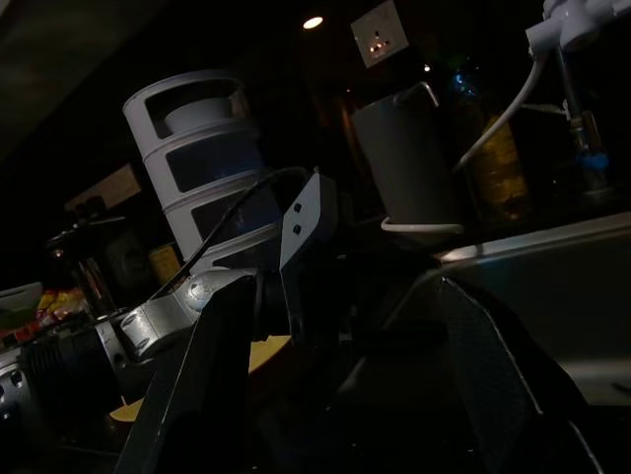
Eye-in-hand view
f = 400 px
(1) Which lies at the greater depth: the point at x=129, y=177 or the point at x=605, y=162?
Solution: The point at x=129, y=177.
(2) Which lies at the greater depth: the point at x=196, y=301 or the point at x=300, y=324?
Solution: The point at x=196, y=301.
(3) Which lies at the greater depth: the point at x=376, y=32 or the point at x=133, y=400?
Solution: The point at x=376, y=32.
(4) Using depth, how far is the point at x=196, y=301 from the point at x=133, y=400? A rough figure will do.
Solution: Around 8 cm.
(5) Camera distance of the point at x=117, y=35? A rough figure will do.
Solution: Around 89 cm.
